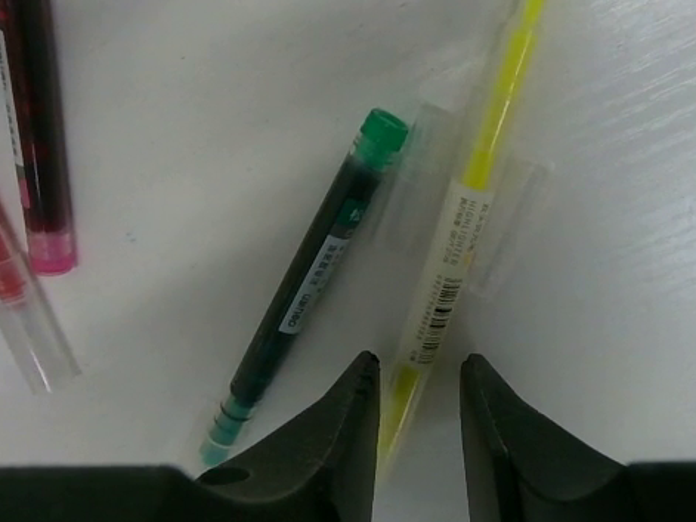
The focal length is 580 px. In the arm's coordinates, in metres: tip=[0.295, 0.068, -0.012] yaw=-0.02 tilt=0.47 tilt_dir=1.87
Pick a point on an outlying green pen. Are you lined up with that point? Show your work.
Outlying green pen: pixel (381, 138)
Going straight down, the gripper lands at: (419, 367)
Offset right in the picture ~ -0.006 m
Offset up in the picture ~ 0.059 m
Picture right, in the arm's axes = (cos(yaw), sin(yaw)) = (cos(-0.02), sin(-0.02)) = (1.000, -0.020)
Picture up, in the arm's axes = (-sin(yaw), cos(yaw)) = (0.020, 1.000)
Move = offset right * picture right + offset up * picture up = -0.006 * (1.000, -0.020) + 0.059 * (0.020, 1.000) = (-0.005, 0.059) m
Goal = tip + move = (0.295, 0.068) + (-0.005, 0.059) = (0.290, 0.127) m
Distance to move = sqrt((-0.005)**2 + 0.059**2) = 0.059 m
Lined up (within 0.02 m)? 0.059 >= 0.02, so no
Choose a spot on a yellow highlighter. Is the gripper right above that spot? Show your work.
Yellow highlighter: pixel (464, 216)
Going straight down, the gripper lands at: (419, 367)
Offset right in the picture ~ 0.010 m
Offset up in the picture ~ 0.041 m
Picture right, in the arm's axes = (cos(yaw), sin(yaw)) = (cos(-0.02), sin(-0.02)) = (1.000, -0.020)
Picture up, in the arm's axes = (-sin(yaw), cos(yaw)) = (0.020, 1.000)
Move = offset right * picture right + offset up * picture up = 0.010 * (1.000, -0.020) + 0.041 * (0.020, 1.000) = (0.011, 0.041) m
Goal = tip + move = (0.295, 0.068) + (0.011, 0.041) = (0.306, 0.109) m
Distance to move = sqrt(0.011**2 + 0.041**2) = 0.042 m
Lined up (within 0.02 m)? 0.042 >= 0.02, so no
